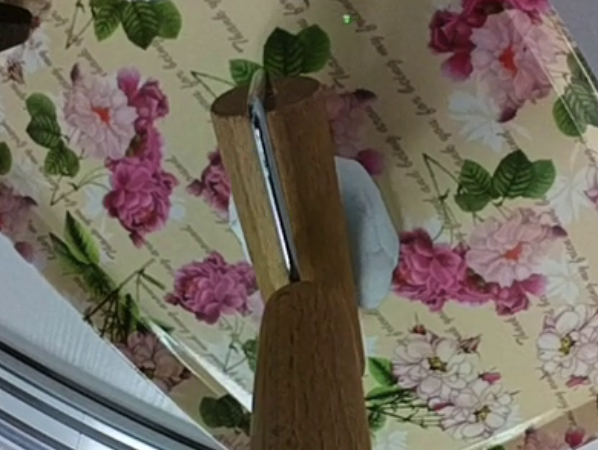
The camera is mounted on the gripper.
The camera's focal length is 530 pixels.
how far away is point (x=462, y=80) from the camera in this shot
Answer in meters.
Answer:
0.164
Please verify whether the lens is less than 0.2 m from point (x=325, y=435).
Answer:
yep
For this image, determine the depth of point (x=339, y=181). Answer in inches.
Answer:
5.5
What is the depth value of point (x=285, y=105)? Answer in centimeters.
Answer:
12.5
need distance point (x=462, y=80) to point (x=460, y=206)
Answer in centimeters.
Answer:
4.5
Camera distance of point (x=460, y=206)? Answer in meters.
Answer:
0.182
